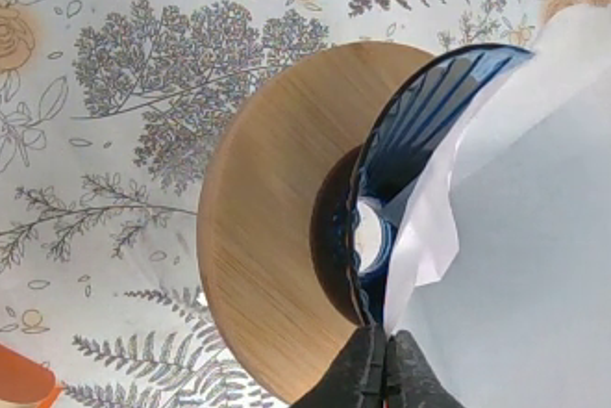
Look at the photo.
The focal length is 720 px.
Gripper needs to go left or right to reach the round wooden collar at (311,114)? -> Left.
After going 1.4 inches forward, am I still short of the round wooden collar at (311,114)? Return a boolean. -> True
